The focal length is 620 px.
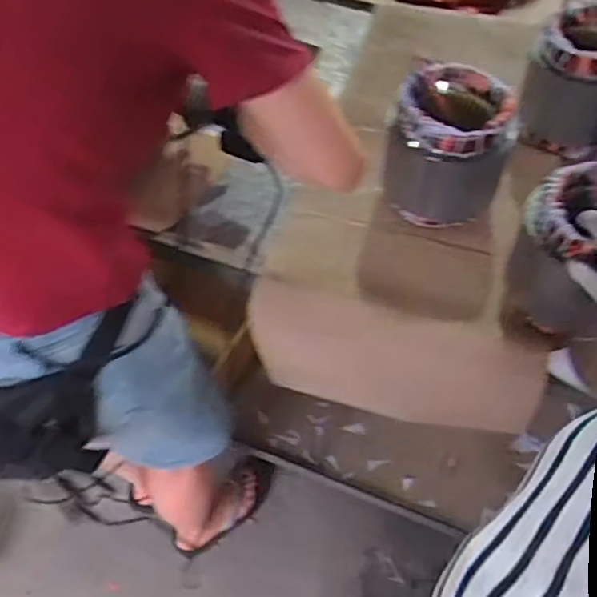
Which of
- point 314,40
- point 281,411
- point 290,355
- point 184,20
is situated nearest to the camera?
point 184,20

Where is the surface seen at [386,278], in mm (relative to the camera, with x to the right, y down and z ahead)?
(115, -26, 805)

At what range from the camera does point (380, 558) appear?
54.76 inches

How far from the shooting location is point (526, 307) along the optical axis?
75.1cm

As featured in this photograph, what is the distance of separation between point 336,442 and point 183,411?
26.14 inches

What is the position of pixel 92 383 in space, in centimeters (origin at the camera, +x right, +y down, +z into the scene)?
(-21.4, 8.8, 64.0)

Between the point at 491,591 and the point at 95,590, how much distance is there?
1.330m

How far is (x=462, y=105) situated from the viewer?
0.811 m

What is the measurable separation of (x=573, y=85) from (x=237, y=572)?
1193 mm

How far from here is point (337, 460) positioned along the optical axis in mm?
1333

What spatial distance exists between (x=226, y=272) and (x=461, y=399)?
0.345m

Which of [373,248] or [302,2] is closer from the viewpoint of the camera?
[373,248]

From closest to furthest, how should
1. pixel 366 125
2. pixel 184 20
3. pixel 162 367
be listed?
pixel 184 20 → pixel 162 367 → pixel 366 125

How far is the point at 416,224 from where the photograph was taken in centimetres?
86.3

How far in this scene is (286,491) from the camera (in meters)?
1.484

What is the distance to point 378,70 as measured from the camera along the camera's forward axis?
3.615 ft

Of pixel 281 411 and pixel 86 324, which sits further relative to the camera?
pixel 281 411

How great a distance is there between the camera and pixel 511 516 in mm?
339

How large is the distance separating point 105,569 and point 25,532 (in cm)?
20.4

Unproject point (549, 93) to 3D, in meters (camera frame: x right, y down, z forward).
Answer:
(0.354, -0.290, 0.871)

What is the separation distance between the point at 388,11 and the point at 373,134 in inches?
19.98

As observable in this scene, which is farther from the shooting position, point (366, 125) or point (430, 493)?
point (430, 493)

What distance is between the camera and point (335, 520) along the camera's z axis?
149.2cm
